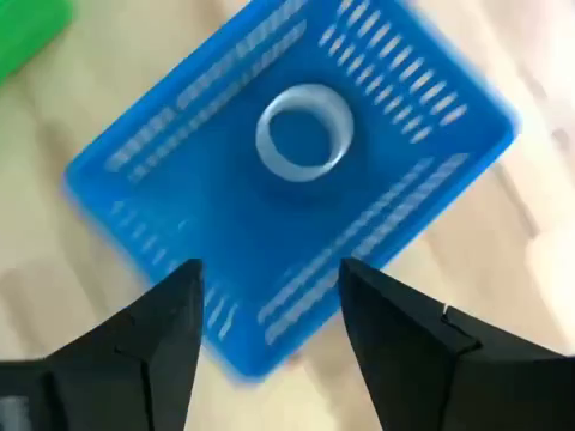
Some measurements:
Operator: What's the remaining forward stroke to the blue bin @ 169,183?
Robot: Estimated 4.1 in.
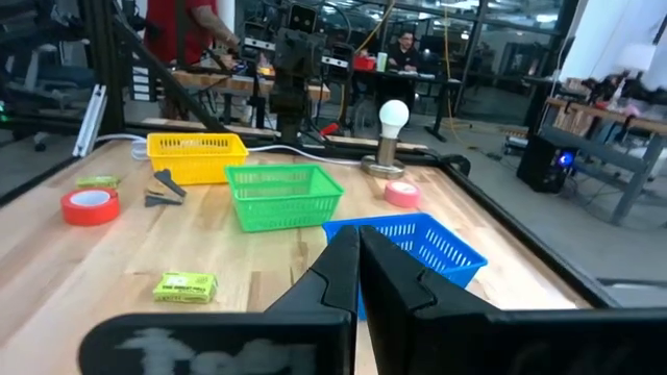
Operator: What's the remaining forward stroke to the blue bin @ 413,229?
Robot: Estimated 11.9 in.
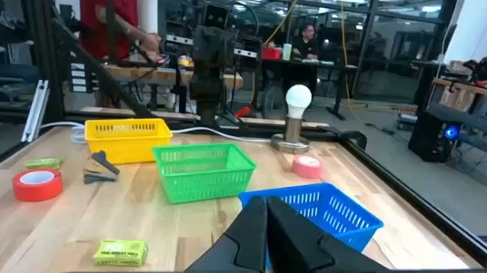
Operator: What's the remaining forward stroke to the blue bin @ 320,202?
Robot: Estimated 11.8 in.
